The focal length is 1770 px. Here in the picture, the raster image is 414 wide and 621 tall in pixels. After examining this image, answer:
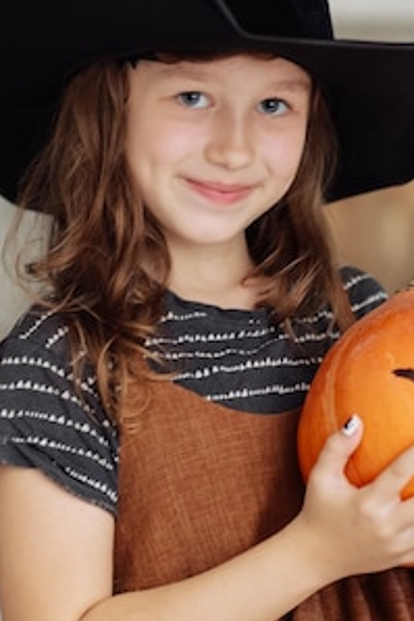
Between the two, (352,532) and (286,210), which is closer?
(352,532)

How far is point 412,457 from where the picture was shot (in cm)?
111

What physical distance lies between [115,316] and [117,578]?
0.18m

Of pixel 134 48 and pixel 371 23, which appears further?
pixel 371 23

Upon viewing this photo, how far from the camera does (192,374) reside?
1280 millimetres

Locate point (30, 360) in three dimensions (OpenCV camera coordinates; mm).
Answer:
(-123, 34, 1239)

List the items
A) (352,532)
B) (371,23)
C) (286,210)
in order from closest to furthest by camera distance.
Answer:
(352,532) < (286,210) < (371,23)

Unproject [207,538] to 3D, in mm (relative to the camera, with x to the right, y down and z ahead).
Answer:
(0, 157, 1224)

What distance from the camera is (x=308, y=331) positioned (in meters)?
1.37

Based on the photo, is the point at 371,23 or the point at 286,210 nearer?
the point at 286,210

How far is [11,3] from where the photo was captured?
122 centimetres

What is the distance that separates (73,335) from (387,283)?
2.04 m

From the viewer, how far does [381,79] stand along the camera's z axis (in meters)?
1.31

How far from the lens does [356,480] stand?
3.77 feet

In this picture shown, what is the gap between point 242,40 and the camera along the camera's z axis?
3.81 feet

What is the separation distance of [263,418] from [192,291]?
0.44 ft

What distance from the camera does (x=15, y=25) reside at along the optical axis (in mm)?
1241

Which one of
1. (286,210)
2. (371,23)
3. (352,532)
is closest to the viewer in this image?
(352,532)

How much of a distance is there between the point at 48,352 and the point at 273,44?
0.27 m

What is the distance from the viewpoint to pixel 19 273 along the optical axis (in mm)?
1373

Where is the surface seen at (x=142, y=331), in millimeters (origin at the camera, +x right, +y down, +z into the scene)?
(-46, 15, 1268)

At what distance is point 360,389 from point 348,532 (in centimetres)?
9

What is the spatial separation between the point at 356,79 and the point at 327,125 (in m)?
0.11
